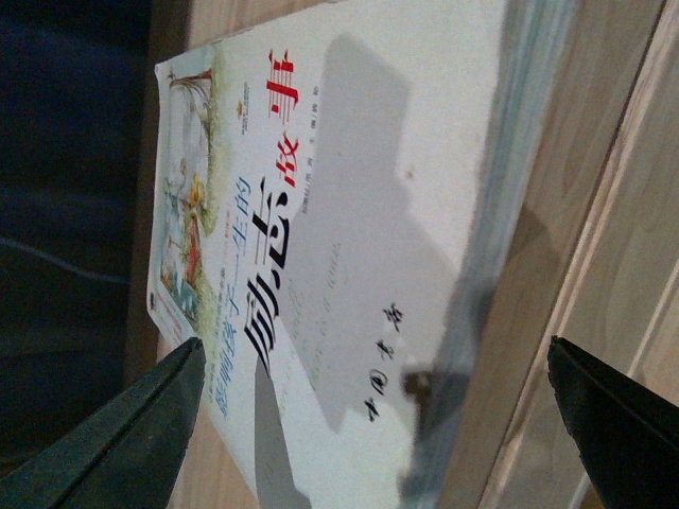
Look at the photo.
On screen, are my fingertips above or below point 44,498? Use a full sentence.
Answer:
The fingertips appear above point 44,498 in the picture.
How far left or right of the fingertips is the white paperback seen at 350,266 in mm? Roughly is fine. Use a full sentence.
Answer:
The lateral offset of the white paperback seen at 350,266 from the gripper fingertips is 6 mm to the left.
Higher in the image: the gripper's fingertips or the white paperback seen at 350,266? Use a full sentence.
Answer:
In the image, the white paperback seen at 350,266 appears higher than the gripper's fingertips.
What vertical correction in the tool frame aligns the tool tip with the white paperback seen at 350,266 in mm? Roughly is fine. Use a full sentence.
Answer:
Measured in the wrist cam image, the white paperback seen at 350,266's vertical distance from the end effector's aim line is 23 mm up.
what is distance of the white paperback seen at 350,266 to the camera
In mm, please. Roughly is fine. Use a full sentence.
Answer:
Seen from the camera, the white paperback seen at 350,266 lies at a depth of 90 mm.
